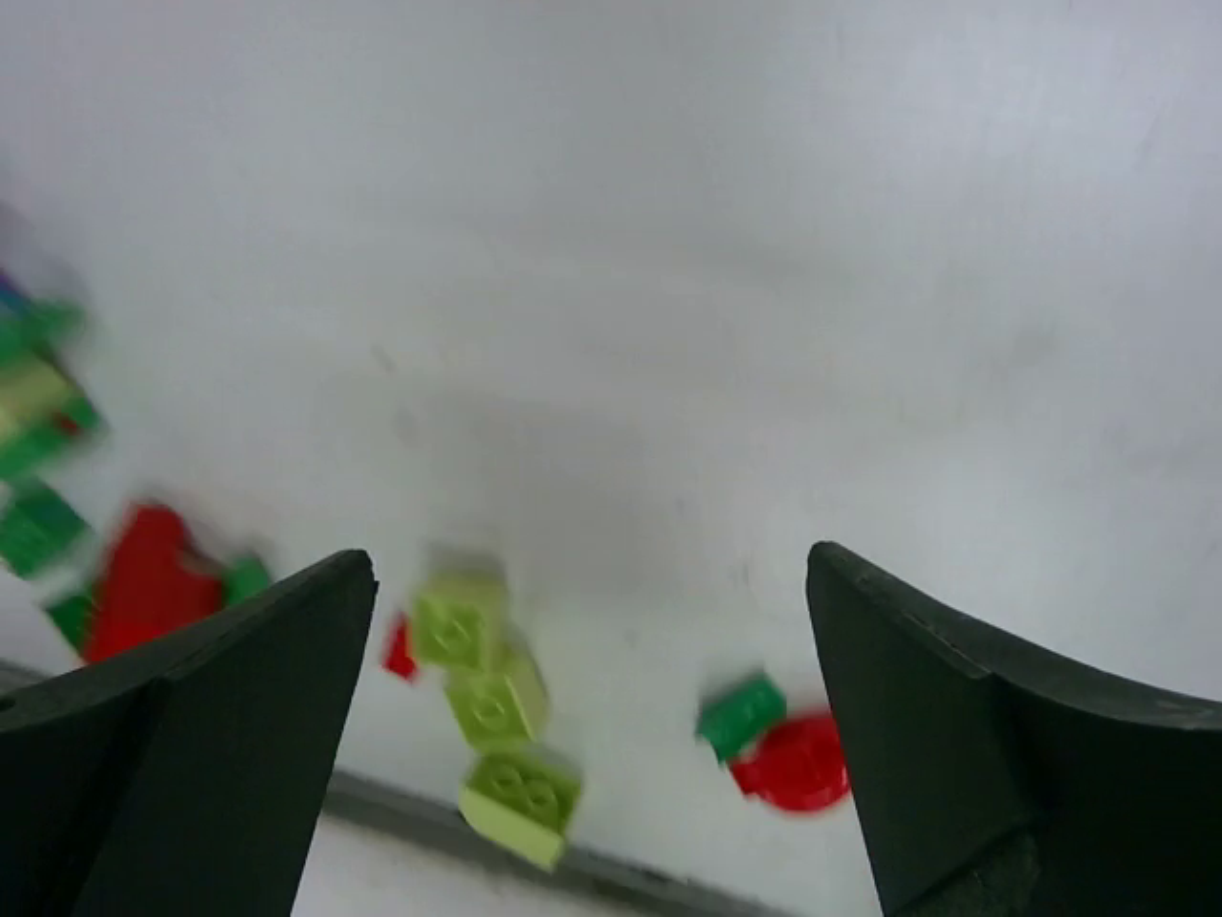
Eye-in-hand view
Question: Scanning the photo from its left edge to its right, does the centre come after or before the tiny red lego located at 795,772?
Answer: Before.

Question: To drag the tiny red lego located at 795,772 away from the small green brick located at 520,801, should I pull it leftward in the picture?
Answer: No.

